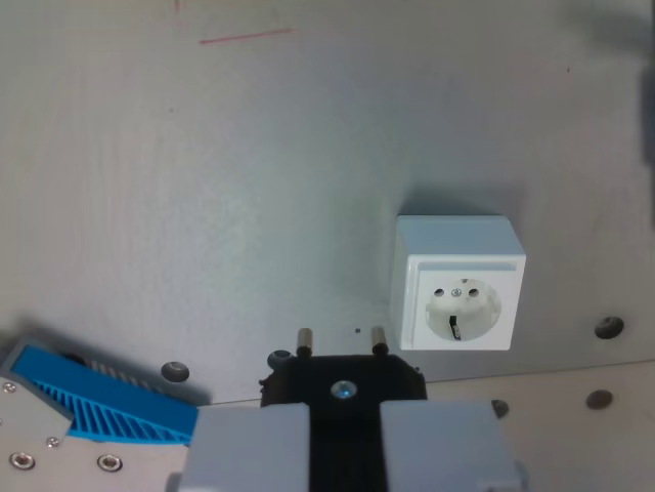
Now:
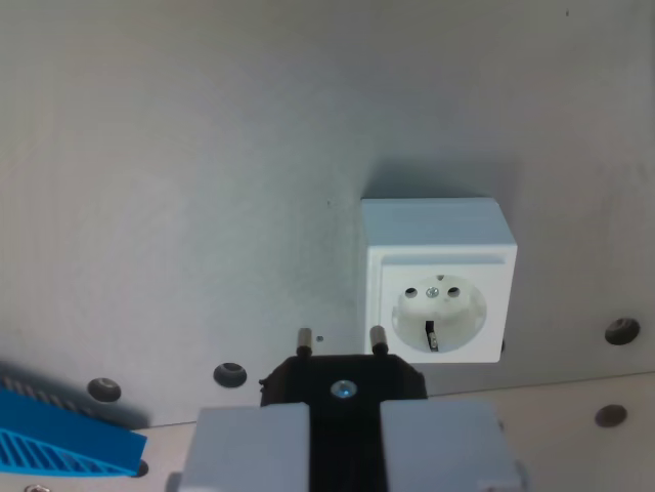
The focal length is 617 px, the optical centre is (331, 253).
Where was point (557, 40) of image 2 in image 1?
[559, 93]
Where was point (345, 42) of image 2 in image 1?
[391, 92]
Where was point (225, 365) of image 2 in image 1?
[276, 352]
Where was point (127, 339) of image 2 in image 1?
[197, 329]
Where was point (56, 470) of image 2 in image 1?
[136, 439]
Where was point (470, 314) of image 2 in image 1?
[487, 310]
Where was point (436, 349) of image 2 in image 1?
[459, 338]
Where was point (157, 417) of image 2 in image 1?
[216, 396]
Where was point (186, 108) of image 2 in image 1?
[261, 142]
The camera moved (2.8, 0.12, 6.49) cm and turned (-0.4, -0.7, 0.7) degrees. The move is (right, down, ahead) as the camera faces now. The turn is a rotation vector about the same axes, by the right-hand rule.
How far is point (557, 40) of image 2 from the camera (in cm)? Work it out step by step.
Match in image 1: (559, 93)
Lens distortion: small
Without the rotation = (559, 93) rotated by (0.4, 0.7, -0.7) degrees = (566, 85)
Disparity in y = 85 − 40 = 45 px
Pixels from centre = 85 − 253 = -168 px
Depth = (focal length × move down − pixels from centre × move ahead) / disparity = (617 × 0.12 − (-168) × 6.49) / 45 = (74.04 − (-1090.32)) / 45 = 1164.36 / 45 = 25.9 cm
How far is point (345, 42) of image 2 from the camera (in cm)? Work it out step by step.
Match in image 1: (391, 92)
Lens distortion: small
Without the rotation = (391, 92) rotated by (0.4, 0.7, -0.7) degrees = (397, 86)
Disparity in x = 397 − 345 = 52 px
Pixels from centre = 397 − 331 = 66 px
Depth = (focal length × move right − pixels from centre × move ahead) / disparity = (617 × 2.8 − 66 × 6.49) / 52 = (1727.6 − 428.34) / 52 = 1299.26 / 52 = 25.0 cm
